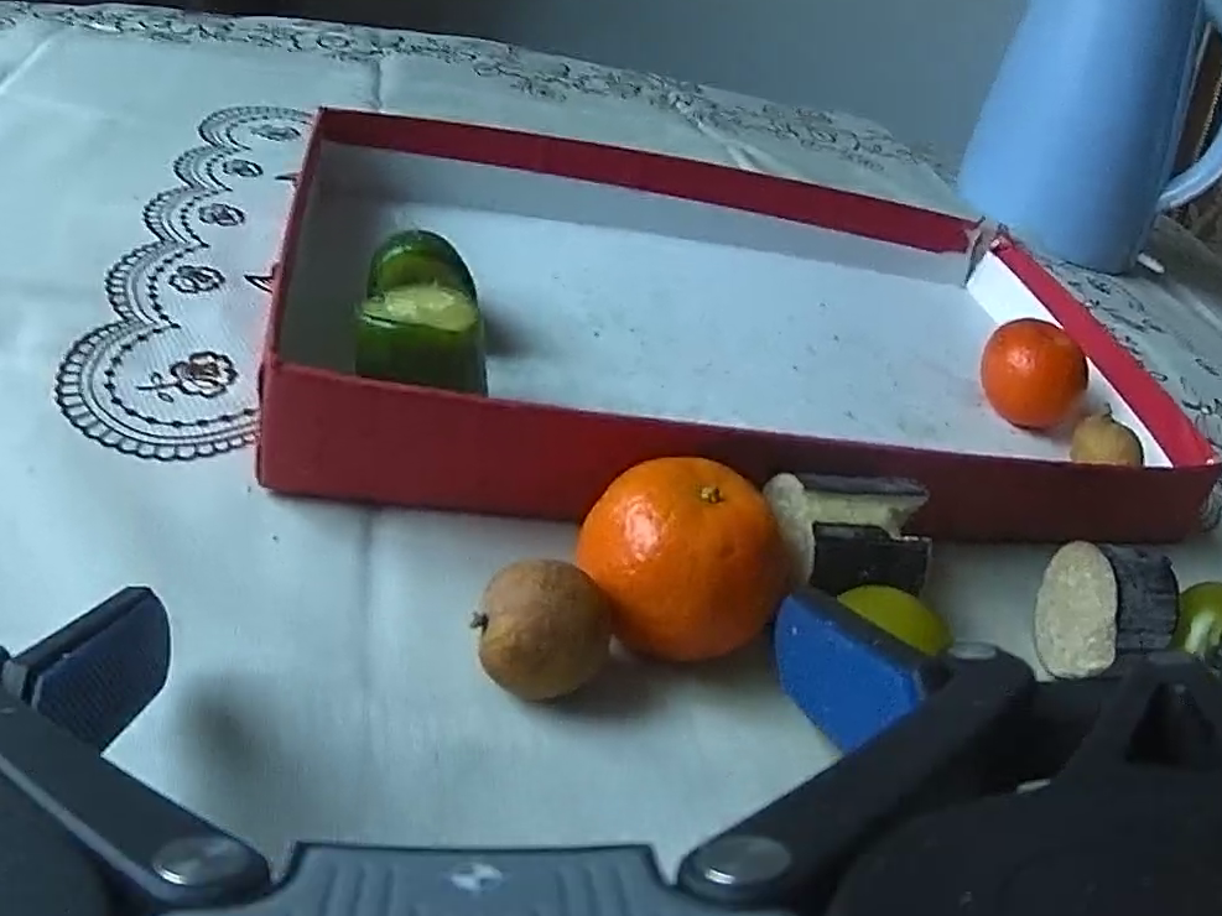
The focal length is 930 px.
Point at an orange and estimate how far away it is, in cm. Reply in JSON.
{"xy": [682, 545], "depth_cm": 17.1}
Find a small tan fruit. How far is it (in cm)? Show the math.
Location: (545, 617)
Opposite edges: (530, 559), (556, 697)
Size in the image = √((556 - 530)² + (697 - 559)²) = 140 px
True size ≈ 2.6 cm
Depth = focal length × true size / size in the image = 930 × 2.6 / 140 = 17.3 cm
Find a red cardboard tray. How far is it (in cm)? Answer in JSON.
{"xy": [669, 305], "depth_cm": 32.1}
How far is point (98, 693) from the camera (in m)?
0.11
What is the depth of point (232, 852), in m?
0.06
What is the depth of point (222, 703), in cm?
15.3
